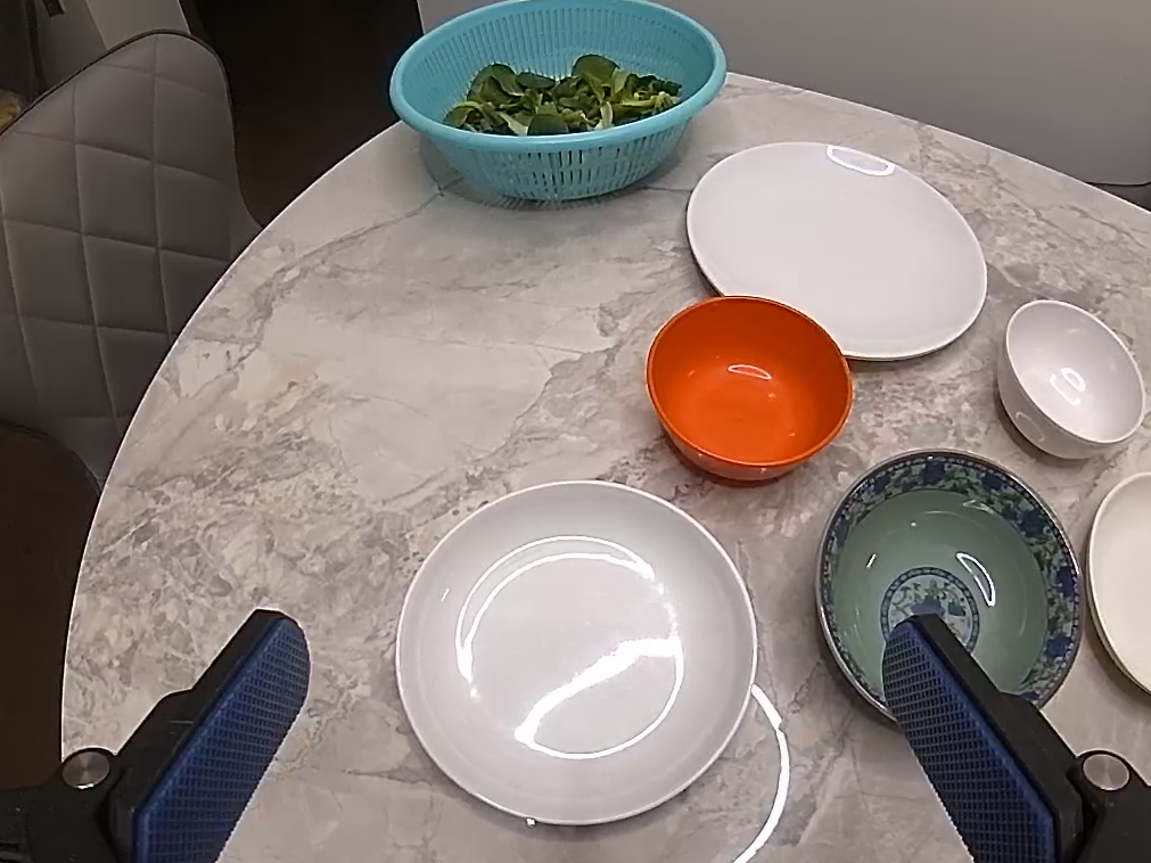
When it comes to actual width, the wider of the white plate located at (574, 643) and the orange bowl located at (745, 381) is the white plate.
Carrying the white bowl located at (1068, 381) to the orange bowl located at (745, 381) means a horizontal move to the left in the frame.
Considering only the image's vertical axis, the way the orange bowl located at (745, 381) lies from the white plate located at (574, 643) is up.
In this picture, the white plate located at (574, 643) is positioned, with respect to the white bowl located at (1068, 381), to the left.
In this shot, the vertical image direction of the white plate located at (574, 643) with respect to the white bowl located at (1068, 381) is down.
